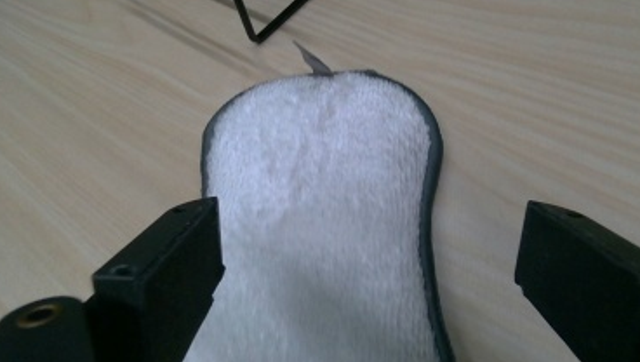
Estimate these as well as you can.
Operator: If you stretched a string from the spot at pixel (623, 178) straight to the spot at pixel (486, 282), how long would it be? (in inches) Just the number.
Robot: 2.7
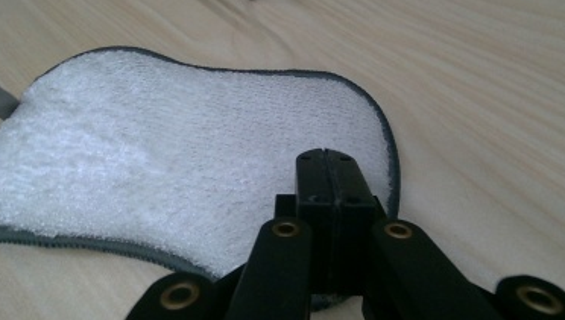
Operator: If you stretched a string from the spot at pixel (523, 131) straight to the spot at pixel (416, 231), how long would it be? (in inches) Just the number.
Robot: 4.2
